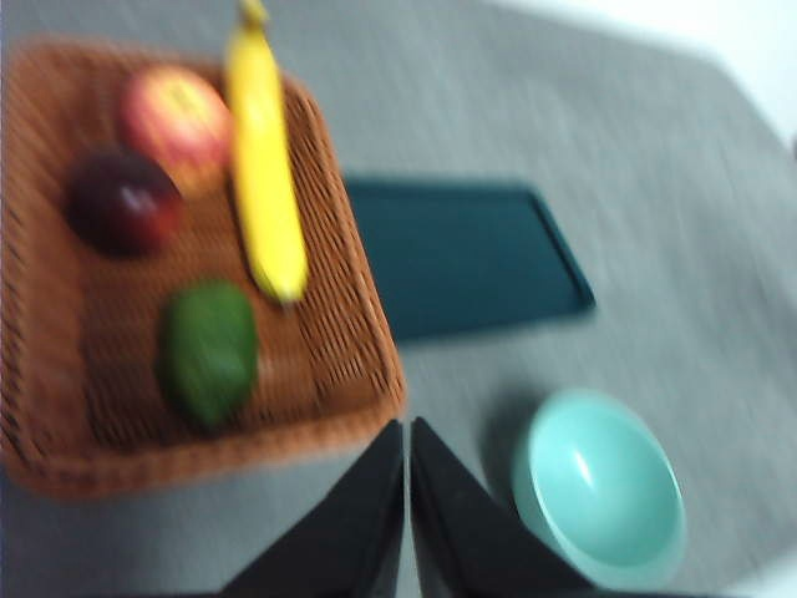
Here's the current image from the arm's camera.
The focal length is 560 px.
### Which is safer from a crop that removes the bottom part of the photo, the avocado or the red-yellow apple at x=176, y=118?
the red-yellow apple

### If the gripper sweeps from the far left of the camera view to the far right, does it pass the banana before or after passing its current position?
before

